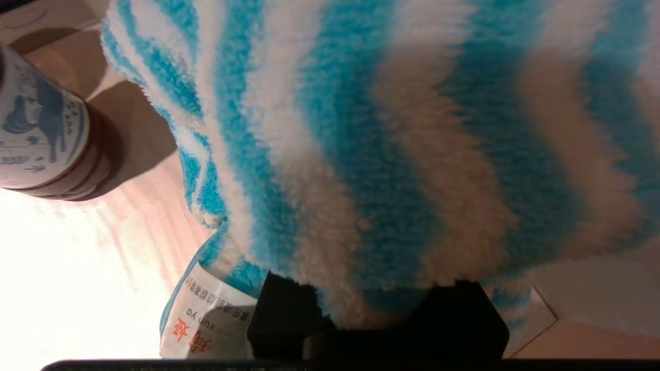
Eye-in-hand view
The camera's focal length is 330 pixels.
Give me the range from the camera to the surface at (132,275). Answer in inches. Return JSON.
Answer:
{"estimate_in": 8.3}
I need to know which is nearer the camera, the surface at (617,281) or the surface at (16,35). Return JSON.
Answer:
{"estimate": "surface at (617,281)"}
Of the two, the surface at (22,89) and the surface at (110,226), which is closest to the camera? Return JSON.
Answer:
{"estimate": "surface at (22,89)"}
